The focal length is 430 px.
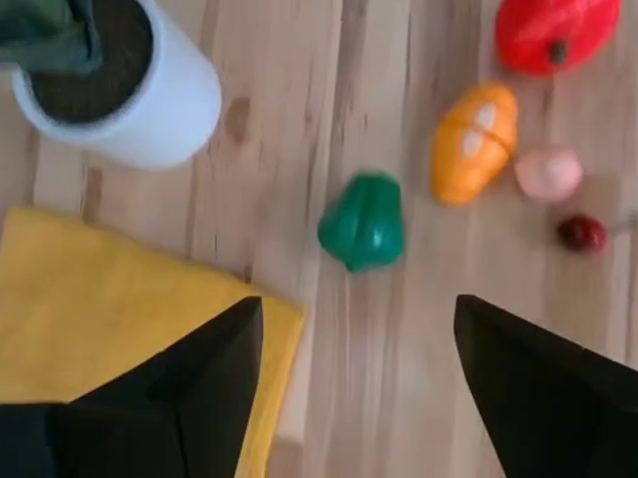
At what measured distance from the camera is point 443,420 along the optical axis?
0.252 metres

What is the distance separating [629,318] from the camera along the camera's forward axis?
23.8 centimetres

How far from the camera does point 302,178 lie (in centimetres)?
28.0

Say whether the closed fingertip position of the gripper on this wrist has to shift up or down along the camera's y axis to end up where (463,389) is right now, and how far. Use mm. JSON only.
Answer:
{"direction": "down", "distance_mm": 70}

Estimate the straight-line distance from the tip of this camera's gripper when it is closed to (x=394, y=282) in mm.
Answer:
159

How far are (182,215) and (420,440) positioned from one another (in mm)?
207

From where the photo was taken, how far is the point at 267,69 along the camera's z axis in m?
0.292

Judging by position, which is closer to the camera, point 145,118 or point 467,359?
point 467,359

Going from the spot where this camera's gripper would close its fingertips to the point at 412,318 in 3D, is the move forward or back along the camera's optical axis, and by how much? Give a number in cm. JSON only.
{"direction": "forward", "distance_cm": 15.1}

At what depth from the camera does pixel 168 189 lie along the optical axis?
29.8 cm

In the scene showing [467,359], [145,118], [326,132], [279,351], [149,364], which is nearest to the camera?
[149,364]

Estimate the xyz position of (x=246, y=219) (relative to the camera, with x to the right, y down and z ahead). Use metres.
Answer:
(-0.047, -0.013, 0.285)

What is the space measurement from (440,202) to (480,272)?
0.048 meters

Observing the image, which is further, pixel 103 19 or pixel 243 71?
pixel 243 71

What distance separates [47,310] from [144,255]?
0.083 m

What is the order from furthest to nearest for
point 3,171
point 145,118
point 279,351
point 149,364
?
point 3,171 → point 279,351 → point 145,118 → point 149,364

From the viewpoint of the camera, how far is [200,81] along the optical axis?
26.7cm

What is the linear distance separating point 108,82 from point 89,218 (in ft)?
0.372

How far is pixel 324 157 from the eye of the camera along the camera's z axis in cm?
27.9

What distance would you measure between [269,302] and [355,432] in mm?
95

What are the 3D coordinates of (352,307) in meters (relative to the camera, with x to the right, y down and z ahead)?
(0.021, 0.042, 0.267)

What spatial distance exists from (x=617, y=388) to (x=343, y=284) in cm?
21.1

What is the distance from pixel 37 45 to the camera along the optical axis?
185 mm

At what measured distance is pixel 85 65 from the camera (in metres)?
0.230

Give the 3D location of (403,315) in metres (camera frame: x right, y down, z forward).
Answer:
(0.051, 0.046, 0.261)

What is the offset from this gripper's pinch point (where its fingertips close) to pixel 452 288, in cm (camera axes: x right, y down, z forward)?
(6.8, 1.1, 14.8)

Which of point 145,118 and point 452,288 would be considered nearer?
point 145,118
